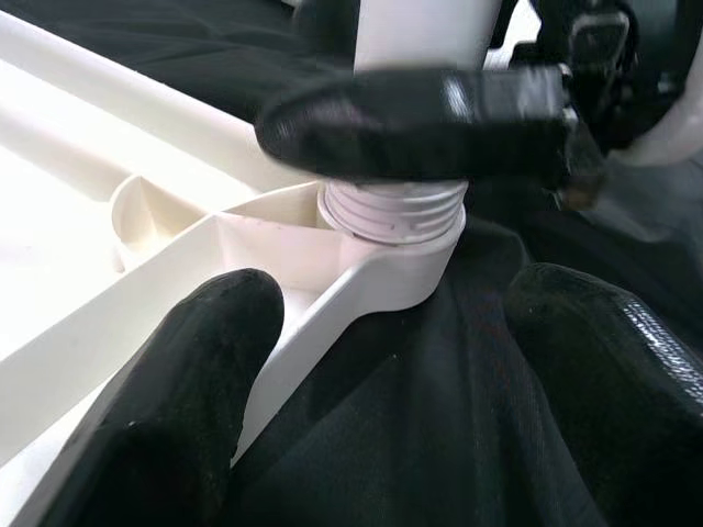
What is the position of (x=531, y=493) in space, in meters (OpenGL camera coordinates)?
(0.045, -0.059, -0.114)

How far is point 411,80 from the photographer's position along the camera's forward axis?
82 mm

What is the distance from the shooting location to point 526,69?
8.4 centimetres

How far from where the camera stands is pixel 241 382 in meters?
0.078

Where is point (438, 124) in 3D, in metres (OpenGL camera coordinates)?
(0.015, 0.025, -0.081)

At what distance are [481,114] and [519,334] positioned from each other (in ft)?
0.146

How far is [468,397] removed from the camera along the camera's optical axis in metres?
0.133

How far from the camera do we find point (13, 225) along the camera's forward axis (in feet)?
0.543

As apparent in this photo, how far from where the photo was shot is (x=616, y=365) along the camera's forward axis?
0.065 metres

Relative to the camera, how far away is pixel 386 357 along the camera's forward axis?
0.143 m

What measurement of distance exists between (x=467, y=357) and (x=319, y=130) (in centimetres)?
9.3

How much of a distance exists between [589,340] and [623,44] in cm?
6.5

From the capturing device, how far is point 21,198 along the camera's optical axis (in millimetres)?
175

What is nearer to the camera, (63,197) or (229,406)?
(229,406)

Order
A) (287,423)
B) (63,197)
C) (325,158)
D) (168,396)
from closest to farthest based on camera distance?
(168,396) < (325,158) < (287,423) < (63,197)

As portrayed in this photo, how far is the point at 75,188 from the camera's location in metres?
0.184

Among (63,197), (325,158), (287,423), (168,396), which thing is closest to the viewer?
(168,396)

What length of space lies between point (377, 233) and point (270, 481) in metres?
0.070

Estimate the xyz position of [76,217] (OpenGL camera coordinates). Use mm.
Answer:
(-107, 18, -170)

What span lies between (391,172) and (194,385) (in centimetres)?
5.1

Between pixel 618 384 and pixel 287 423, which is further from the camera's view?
pixel 287 423

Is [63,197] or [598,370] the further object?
[63,197]

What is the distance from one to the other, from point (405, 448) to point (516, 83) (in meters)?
0.093
